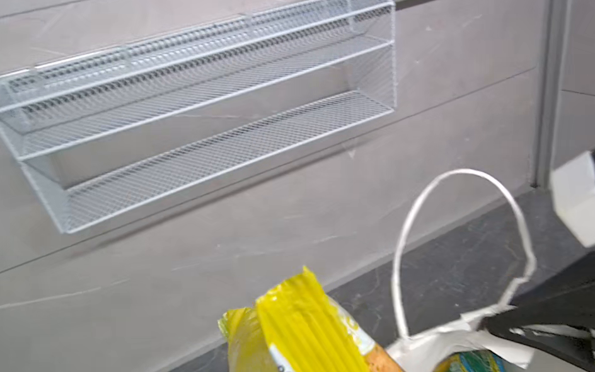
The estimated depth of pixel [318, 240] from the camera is 73.5 centimeters.
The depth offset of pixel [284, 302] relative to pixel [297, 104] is -54.1 centimeters.
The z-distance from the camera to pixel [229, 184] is 64.5 centimeters.
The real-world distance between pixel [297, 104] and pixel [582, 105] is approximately 57.3 centimeters.
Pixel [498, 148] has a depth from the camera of 84.8 centimeters.
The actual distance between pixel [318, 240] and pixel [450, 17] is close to 41.1 centimeters.
